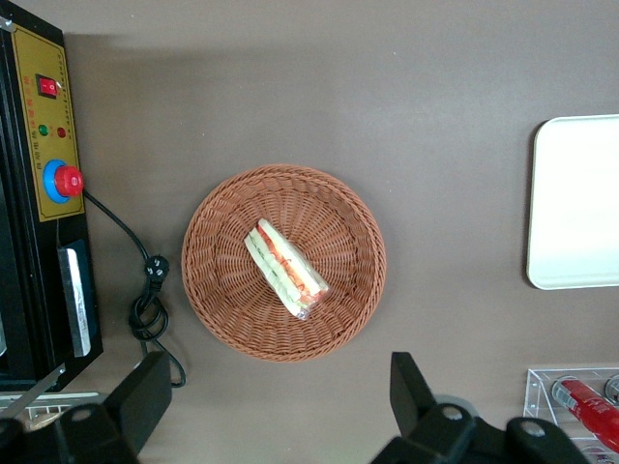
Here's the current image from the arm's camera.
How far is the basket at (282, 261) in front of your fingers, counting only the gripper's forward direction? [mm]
About 335 mm.
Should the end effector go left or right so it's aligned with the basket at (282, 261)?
Left, no doubt.
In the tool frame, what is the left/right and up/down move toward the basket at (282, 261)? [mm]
Move the gripper 25 mm left and 36 mm down.
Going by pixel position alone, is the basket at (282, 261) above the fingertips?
Yes.
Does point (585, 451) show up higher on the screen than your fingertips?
No.
